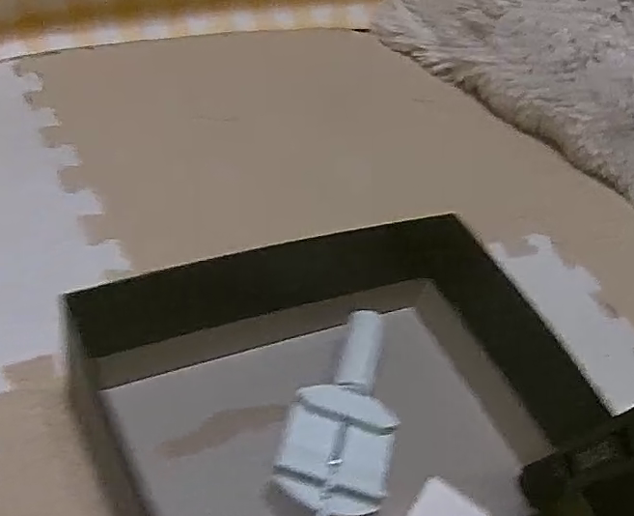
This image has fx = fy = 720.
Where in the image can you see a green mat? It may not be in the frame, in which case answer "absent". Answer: absent
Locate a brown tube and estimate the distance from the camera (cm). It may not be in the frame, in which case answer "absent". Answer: absent
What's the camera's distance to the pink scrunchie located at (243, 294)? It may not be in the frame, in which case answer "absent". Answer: absent
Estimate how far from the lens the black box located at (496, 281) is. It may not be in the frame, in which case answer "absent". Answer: 33.6 cm.
